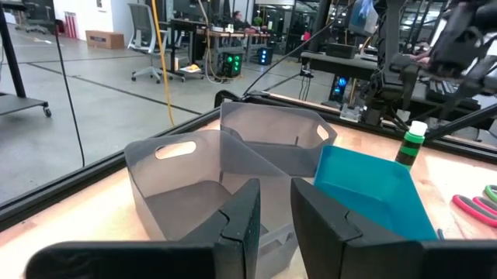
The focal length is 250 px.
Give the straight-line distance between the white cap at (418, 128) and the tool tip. Around 39.0 cm, I'd say.
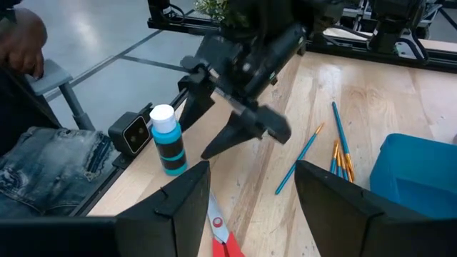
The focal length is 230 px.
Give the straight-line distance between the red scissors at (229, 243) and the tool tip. Around 17.2 cm, I'd say.
